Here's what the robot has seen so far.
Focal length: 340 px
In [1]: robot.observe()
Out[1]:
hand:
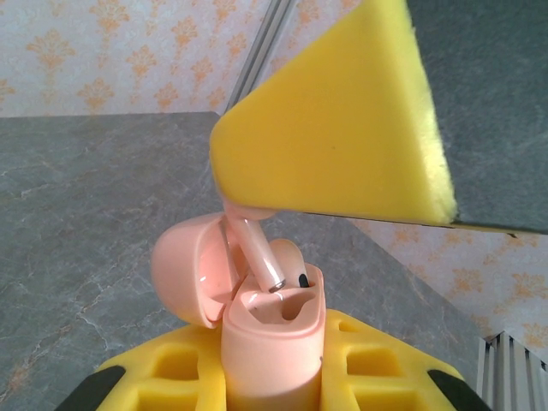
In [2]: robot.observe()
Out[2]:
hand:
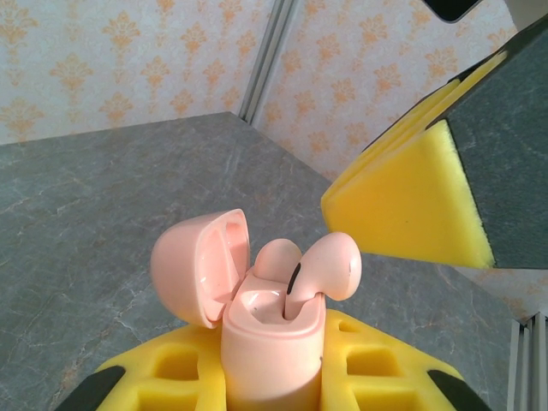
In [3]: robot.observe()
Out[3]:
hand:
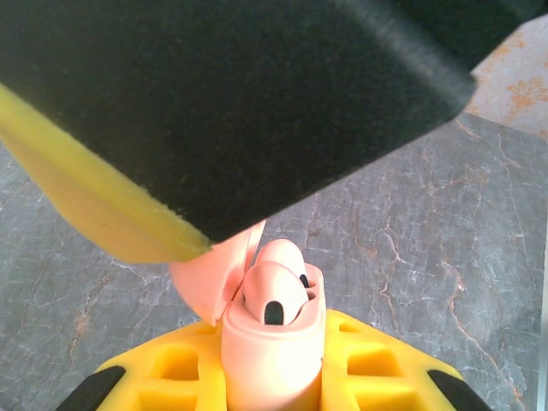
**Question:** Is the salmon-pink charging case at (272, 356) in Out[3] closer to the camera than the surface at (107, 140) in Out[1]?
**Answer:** yes

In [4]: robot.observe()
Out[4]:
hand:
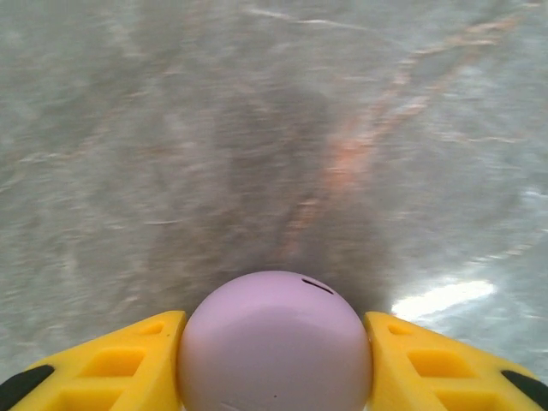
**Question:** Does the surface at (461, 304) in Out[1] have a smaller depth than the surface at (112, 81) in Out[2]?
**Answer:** no

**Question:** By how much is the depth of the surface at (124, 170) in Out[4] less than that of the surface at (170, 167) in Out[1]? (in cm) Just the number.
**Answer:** 45.3

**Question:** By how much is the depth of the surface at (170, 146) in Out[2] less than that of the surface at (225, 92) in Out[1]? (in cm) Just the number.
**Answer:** 18.0

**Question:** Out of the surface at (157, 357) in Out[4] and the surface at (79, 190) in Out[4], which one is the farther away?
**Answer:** surface at (79, 190) in Out[4]

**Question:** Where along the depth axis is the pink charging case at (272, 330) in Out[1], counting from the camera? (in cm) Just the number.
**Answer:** 5.9

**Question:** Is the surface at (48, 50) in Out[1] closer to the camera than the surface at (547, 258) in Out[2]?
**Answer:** no

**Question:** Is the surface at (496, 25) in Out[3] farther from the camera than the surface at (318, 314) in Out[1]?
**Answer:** no

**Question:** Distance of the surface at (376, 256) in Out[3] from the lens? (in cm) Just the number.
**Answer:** 35.5

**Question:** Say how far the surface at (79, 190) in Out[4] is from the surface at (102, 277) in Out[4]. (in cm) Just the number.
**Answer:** 2.5

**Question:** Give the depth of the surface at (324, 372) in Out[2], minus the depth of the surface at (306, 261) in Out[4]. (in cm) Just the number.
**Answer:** -3.4

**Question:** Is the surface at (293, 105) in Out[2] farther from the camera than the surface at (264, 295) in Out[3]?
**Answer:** yes

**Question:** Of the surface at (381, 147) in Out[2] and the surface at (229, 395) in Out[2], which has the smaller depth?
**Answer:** surface at (229, 395) in Out[2]

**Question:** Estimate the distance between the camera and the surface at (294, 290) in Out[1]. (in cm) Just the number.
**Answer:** 7.6

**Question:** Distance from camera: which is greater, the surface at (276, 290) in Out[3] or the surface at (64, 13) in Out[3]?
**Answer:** surface at (276, 290) in Out[3]

